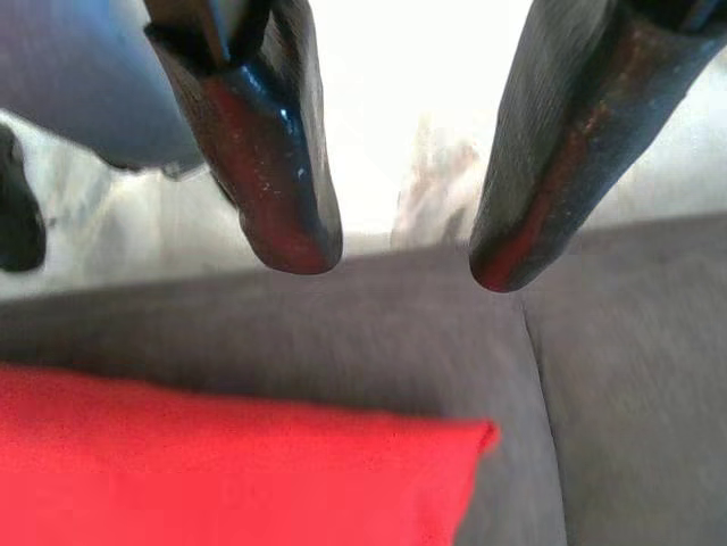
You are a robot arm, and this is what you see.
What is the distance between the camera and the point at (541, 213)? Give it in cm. 6.8 centimetres
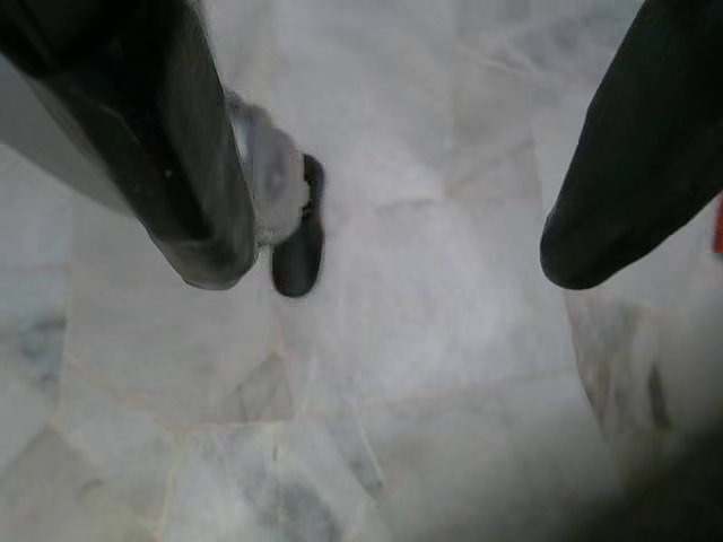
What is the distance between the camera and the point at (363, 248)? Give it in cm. 62.8 centimetres
